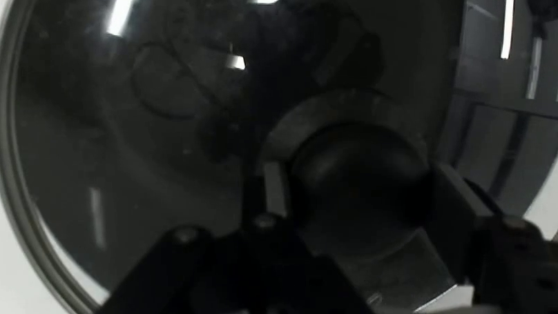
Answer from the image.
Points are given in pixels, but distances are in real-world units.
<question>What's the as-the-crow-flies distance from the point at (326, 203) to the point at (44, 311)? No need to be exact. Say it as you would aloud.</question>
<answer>Eleven inches.</answer>
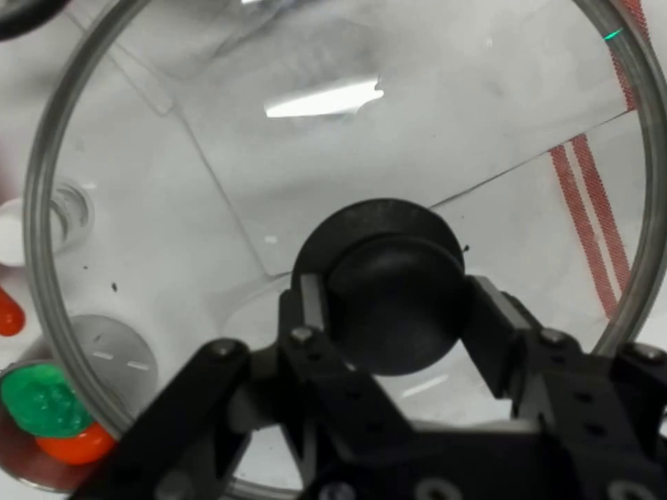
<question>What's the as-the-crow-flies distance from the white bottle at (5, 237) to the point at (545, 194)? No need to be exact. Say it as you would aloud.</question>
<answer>Thirteen inches.</answer>
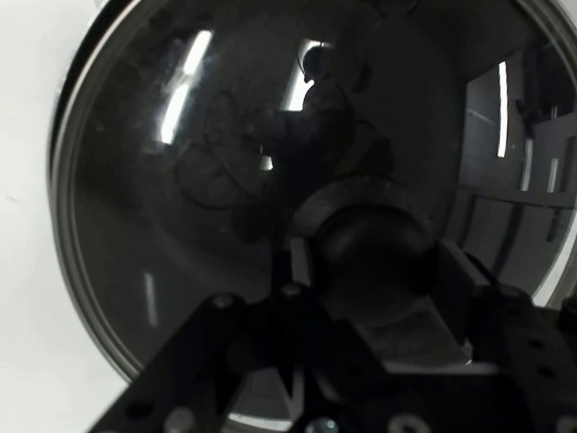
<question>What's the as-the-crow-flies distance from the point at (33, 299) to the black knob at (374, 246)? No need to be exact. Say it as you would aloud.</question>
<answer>Eleven inches.</answer>
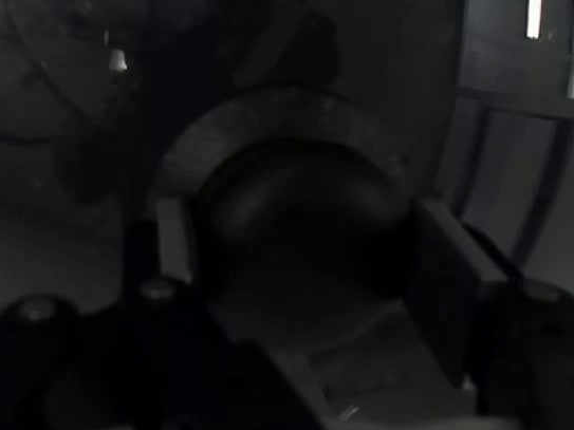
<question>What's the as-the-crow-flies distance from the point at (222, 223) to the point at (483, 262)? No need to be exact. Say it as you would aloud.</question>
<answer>Two inches.</answer>
